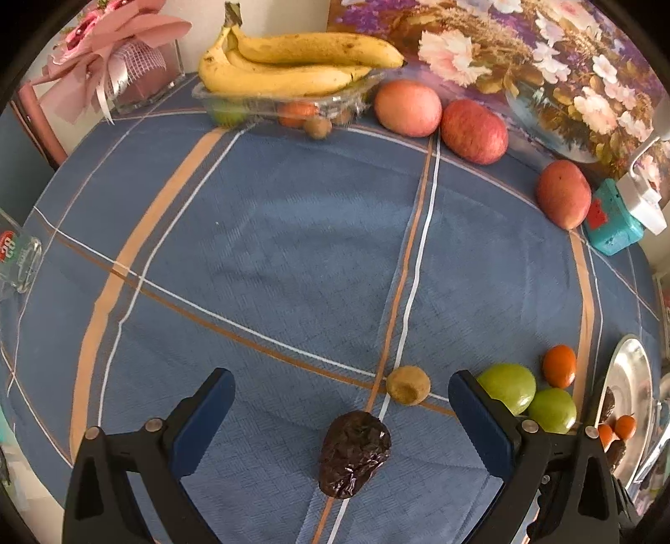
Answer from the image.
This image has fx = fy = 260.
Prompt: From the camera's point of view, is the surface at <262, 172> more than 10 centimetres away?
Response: yes

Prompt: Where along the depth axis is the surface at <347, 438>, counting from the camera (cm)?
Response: 11.6 centimetres

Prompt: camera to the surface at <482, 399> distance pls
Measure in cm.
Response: 7.9 centimetres

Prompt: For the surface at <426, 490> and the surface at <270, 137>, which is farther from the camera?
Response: the surface at <270, 137>

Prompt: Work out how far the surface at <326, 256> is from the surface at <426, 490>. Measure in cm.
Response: 17.8 centimetres

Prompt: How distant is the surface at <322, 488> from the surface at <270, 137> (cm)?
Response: 28.9 centimetres

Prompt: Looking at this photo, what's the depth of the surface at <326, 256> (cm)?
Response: 17.6 centimetres

